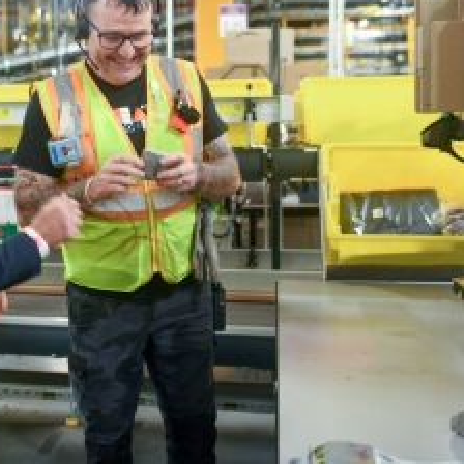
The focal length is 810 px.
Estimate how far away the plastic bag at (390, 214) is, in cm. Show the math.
Opposite edges: (339, 212), (441, 212)
True span ~ 33.1 cm
Span in the image = 441 - 339 = 102 px
Distance from the camera = focal length * true span / span in the image = 810 * 33.1 / 102 = 262.9 cm
